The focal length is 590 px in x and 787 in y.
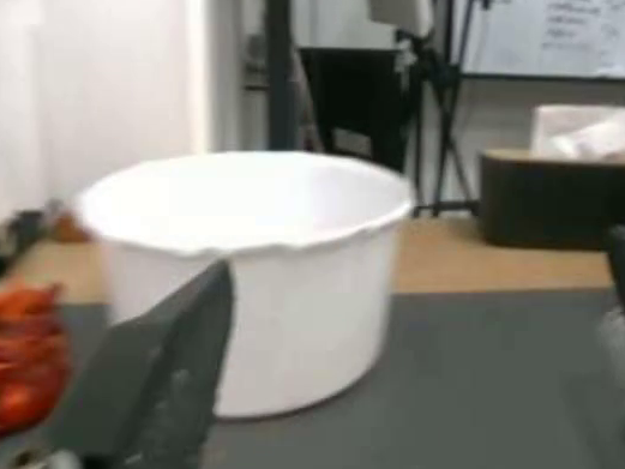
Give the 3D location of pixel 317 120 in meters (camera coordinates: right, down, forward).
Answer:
(0.019, -0.375, 2.599)

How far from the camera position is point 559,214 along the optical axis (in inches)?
24.38

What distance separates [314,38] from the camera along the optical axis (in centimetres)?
251.1

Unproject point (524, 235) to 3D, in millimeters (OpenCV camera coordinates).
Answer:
(234, 1, 631)

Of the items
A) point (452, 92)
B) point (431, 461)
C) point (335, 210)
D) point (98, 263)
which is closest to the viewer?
point (431, 461)

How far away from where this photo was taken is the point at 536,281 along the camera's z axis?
55.7cm

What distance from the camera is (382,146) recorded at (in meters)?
2.447

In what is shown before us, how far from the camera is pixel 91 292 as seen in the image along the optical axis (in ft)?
1.757

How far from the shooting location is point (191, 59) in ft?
2.136

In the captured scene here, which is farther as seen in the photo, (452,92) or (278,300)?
(452,92)

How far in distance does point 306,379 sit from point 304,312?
3.7cm

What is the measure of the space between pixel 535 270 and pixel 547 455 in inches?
11.24

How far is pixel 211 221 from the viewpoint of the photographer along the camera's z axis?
0.497 m

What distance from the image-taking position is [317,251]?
1.063 feet

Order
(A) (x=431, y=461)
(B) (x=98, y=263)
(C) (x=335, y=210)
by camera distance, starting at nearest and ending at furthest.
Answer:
(A) (x=431, y=461) → (C) (x=335, y=210) → (B) (x=98, y=263)

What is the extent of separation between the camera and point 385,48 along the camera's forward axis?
8.185 ft

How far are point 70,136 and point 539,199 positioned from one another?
50.7cm

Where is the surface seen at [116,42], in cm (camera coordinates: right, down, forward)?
(-20.3, -14.9, 62.7)

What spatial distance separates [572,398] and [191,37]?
47.9cm

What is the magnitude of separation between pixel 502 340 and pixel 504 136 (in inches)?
93.32

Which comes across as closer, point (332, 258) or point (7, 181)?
point (332, 258)

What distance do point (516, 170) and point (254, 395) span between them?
1.275 feet

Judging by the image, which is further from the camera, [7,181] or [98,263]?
[7,181]
